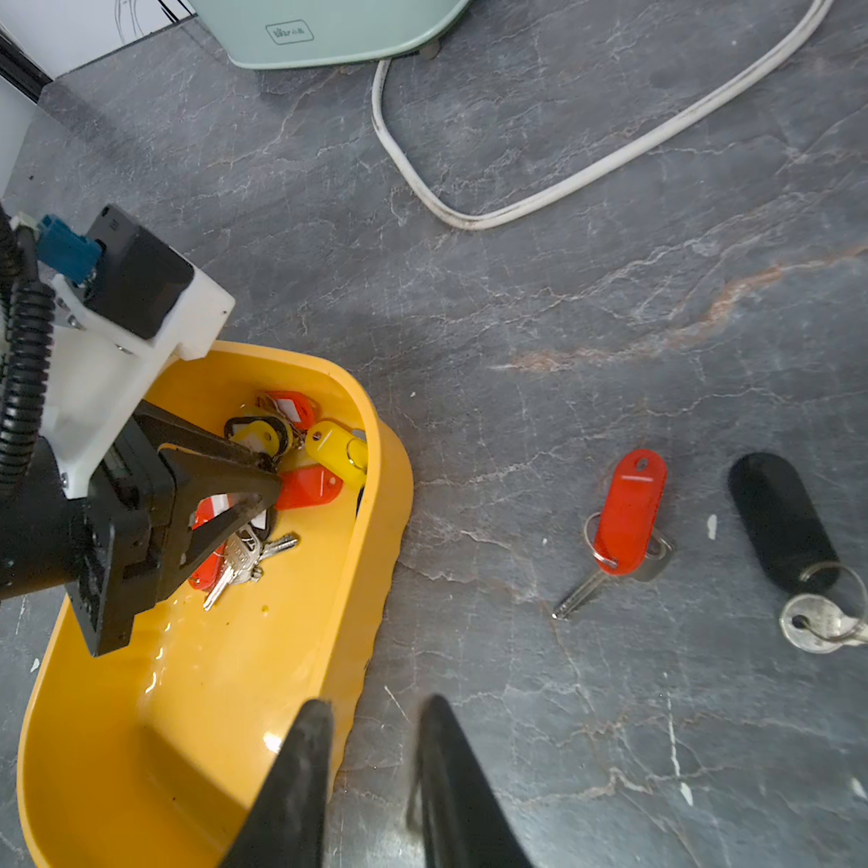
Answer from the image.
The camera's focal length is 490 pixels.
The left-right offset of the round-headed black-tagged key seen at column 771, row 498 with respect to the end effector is 0.145 m to the right.
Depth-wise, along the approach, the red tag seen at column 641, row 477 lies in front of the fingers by 0.104 m.
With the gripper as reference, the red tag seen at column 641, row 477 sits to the right.
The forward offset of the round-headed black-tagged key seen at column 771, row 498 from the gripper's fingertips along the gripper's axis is 0.088 m.
